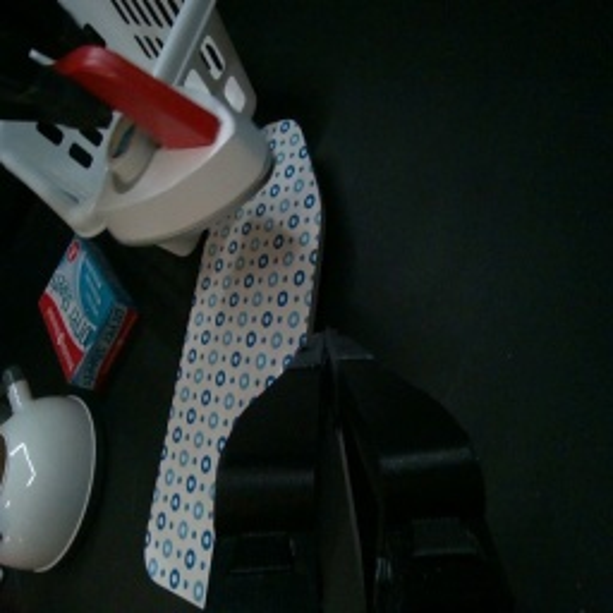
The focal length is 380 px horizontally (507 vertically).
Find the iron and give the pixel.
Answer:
[178,173]

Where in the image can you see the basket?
(235, 61)

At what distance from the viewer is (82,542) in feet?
1.028

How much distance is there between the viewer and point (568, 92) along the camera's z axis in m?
0.234

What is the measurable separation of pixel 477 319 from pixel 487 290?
15 mm

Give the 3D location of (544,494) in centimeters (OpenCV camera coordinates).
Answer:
(11.8, 7.1, 18.6)

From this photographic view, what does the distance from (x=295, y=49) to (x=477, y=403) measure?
0.294 metres

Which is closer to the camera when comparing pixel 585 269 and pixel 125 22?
pixel 585 269

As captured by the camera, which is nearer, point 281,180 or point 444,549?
point 444,549

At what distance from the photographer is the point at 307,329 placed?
24.7cm

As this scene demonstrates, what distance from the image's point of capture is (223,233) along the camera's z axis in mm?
309

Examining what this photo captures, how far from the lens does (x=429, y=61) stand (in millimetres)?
288

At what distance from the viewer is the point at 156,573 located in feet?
0.838

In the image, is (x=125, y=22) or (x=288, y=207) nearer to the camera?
(x=288, y=207)

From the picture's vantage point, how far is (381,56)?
31.1 cm

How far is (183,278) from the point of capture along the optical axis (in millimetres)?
344

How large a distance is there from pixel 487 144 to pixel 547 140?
0.034 metres

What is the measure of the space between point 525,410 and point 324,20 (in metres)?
0.307

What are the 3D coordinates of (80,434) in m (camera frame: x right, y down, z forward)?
(-0.195, 0.083, 0.319)
